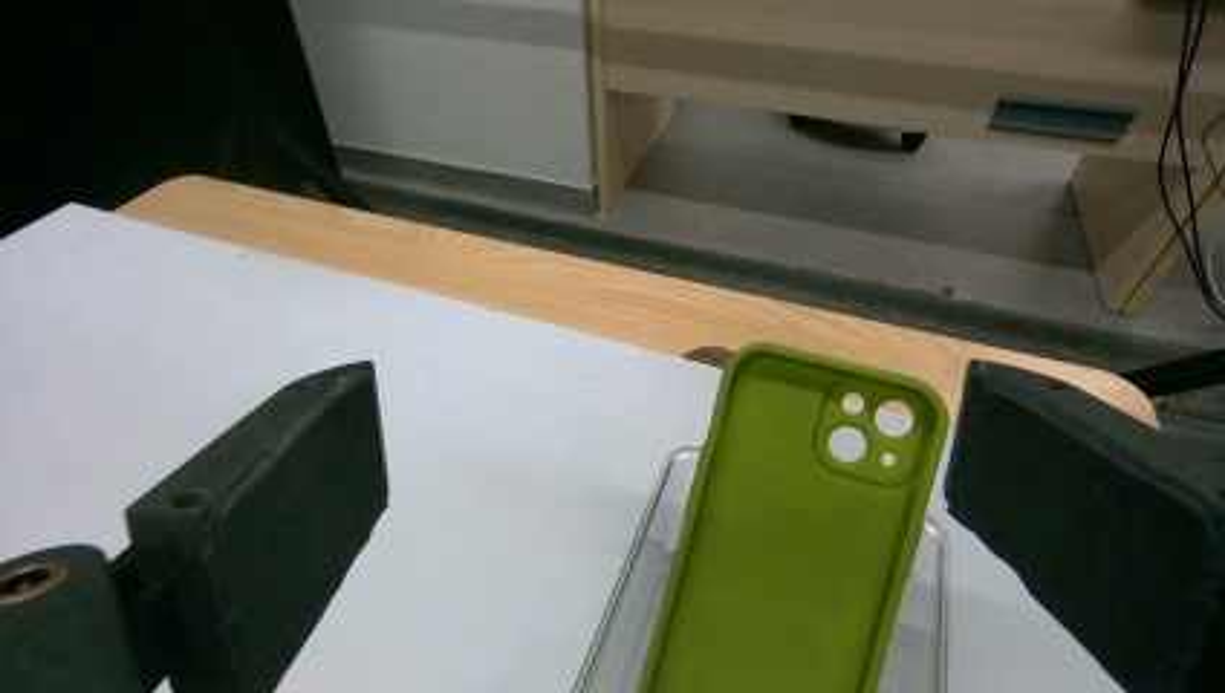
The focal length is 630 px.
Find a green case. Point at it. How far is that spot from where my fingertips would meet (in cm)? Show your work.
Where the fingertips would meet: at (661, 382), depth ≈ 11.2 cm
Green case: at (801, 529), depth ≈ 21.9 cm
Forward = object depth - fingertip depth = 21.9 - 11.2 = 10.7 cm
Right of the fingertips ≈ 5.8 cm
Down from the fingertips ≈ 5.8 cm
Distance = sqrt(forward^2 + right^2 + down^2) = sqrt(10.7^2 + 5.8^2 + 5.8^2) = 13.5 cm
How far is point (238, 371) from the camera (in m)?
0.377
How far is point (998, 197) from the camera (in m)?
1.644
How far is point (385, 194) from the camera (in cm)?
174.6
